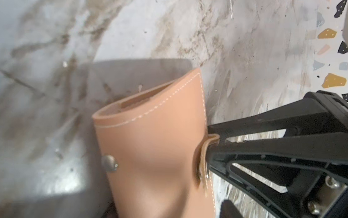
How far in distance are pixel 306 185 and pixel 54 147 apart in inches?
5.25

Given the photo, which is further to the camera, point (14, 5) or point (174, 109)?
point (174, 109)

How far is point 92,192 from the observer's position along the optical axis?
88 millimetres

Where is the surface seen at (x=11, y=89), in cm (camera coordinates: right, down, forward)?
(-4.8, -0.5, 6.2)

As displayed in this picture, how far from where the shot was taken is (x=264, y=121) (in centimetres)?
14.1

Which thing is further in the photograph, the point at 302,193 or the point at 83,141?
the point at 302,193

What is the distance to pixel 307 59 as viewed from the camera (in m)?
0.47

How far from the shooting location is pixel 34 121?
68 mm

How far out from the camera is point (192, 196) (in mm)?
115

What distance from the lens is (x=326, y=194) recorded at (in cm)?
12.2

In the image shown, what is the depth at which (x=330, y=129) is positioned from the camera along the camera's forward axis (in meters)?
0.14

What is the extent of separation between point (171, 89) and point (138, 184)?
38 millimetres

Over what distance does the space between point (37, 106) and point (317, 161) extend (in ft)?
0.43

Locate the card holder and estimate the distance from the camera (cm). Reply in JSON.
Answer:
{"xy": [160, 144], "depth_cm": 8.6}

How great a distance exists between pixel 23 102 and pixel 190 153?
0.249 ft

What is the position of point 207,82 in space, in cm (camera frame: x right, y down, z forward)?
(2.4, -1.7, 14.8)

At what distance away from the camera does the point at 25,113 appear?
6.6cm

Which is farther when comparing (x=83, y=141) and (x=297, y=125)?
(x=297, y=125)
